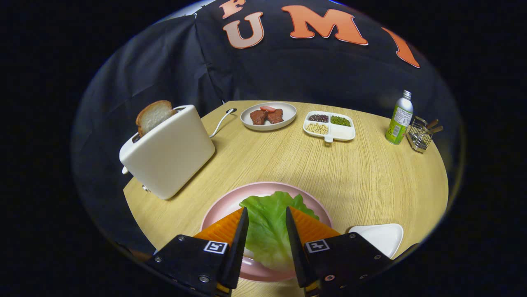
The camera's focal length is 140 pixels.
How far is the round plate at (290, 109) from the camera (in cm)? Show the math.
True span ≈ 19.9 cm
Opposite edges: (241, 119), (296, 112)
Span in the image = sqrt((296 - 241)^2 + (119 - 112)^2) = 55 px
Distance from the camera = focal length * true span / span in the image = 140 * 19.9 / 55 = 50.7 cm
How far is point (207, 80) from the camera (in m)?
0.790
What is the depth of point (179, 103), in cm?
76.3
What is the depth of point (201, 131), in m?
0.281
